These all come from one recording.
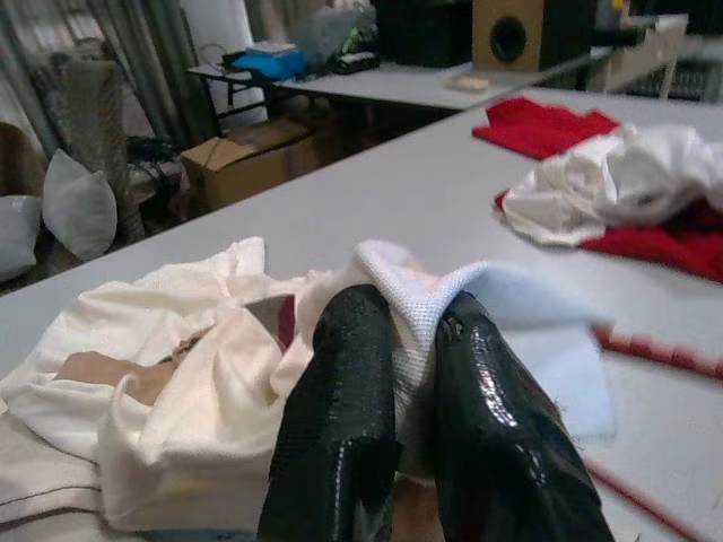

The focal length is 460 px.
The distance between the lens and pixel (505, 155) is 759mm.
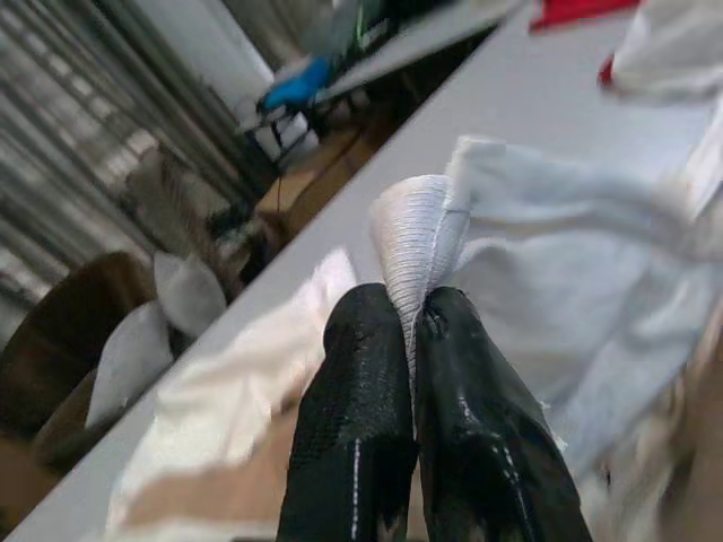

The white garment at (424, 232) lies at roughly 88mm from the camera.
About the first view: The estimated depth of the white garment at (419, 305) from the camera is 77mm.
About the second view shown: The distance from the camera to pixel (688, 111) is 355mm.
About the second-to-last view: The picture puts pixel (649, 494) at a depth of 286mm.
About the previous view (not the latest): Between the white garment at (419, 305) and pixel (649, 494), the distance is 298mm.
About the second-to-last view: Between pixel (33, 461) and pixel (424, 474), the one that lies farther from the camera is pixel (33, 461).
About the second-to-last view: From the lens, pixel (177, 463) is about 204mm away.
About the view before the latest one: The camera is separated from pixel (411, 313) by 77mm.
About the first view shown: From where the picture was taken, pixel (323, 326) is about 75mm away.
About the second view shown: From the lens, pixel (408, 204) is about 93mm away.
